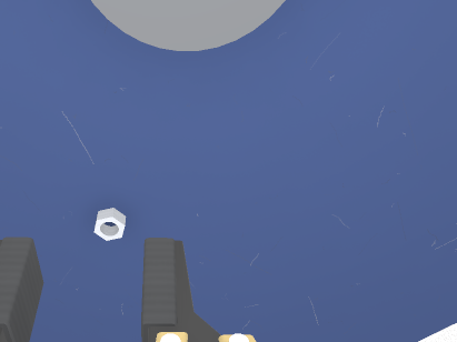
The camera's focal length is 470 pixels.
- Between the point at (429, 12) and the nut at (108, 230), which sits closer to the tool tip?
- The nut at (108, 230)
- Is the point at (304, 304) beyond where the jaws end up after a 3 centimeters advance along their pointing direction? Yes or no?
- Yes
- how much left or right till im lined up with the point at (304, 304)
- 9.6 centimeters right
